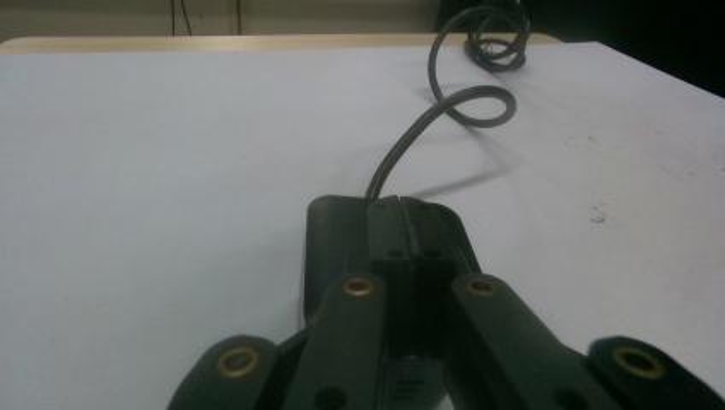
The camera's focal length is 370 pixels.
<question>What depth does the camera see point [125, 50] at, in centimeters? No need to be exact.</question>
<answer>36 cm</answer>
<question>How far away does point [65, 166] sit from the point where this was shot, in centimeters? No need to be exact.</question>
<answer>21 cm</answer>
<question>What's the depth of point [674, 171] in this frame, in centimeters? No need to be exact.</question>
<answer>33 cm</answer>
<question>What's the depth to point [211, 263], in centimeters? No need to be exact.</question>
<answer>18 cm</answer>
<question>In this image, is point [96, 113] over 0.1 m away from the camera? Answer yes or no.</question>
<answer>yes</answer>
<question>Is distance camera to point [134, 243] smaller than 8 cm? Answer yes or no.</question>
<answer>no</answer>
